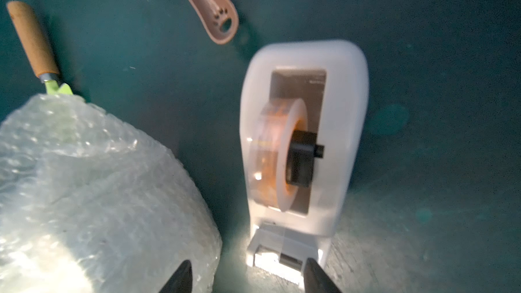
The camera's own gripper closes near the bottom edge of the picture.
how much left or right till im lined up with the bubble wrap at (x=101, y=217)
(Unit: cm)
Answer: 7.6 cm left
The brown scoop handle at (x=38, y=51), left of the hand or right of it?
Answer: left
Along the line the hand is pointing, how far ahead of the fingertips does the brown scoop handle at (x=38, y=51) lie? (Unit: cm)
Answer: 19.8 cm
How much further along its pointing direction must the tool tip go to reach the level of the bubble wrap at (x=101, y=217)? (Unit: cm)
Answer: 1.9 cm
